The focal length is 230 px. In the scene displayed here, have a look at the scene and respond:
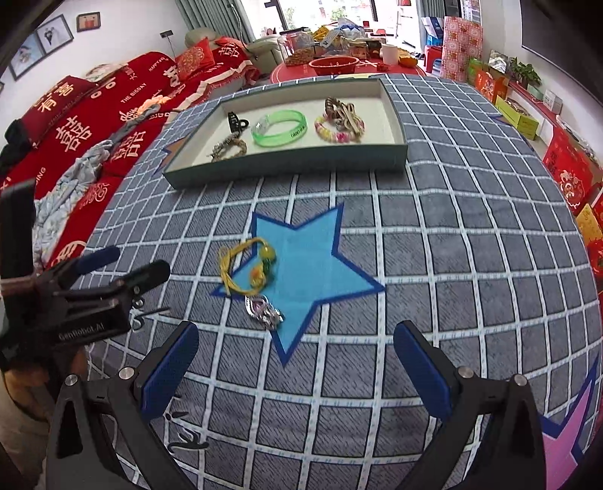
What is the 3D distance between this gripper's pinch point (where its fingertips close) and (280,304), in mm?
42

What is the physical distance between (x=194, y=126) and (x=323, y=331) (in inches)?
18.54

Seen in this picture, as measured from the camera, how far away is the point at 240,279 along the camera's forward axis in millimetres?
188

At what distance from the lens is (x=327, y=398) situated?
0.423ft

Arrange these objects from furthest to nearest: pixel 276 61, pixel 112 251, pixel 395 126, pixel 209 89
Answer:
pixel 276 61 → pixel 209 89 → pixel 395 126 → pixel 112 251

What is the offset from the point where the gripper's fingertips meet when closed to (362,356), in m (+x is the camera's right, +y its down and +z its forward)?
(0.043, 0.028, 0.009)

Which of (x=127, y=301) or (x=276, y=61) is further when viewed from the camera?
(x=276, y=61)

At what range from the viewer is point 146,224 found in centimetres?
26.7

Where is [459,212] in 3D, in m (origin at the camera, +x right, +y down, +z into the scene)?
(0.148, -0.041, 0.168)

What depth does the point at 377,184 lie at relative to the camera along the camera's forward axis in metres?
0.203

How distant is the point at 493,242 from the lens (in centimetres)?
14.6

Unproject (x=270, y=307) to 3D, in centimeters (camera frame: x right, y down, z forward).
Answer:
(-1.8, 3.6, 16.5)

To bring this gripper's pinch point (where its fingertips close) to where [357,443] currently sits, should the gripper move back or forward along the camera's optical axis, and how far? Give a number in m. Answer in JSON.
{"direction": "back", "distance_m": 0.021}

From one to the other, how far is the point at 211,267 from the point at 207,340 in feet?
0.219

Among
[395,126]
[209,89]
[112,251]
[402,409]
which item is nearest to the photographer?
[402,409]

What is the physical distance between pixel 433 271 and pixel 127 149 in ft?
4.051

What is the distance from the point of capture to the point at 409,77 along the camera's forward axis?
1.086ft

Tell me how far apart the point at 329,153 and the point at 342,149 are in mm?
13

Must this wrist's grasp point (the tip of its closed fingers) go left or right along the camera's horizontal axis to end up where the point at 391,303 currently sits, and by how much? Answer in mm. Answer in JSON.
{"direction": "right", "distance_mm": 66}

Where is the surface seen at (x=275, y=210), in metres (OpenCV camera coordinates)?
(-0.019, -0.044, 0.216)

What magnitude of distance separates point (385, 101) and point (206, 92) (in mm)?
1467

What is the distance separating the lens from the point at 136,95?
3.738 feet

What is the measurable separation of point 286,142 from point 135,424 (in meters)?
0.292

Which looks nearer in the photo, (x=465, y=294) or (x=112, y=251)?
(x=465, y=294)

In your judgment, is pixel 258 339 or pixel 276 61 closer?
pixel 258 339

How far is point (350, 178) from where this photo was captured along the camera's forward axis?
0.704 ft

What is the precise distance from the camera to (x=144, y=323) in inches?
7.47
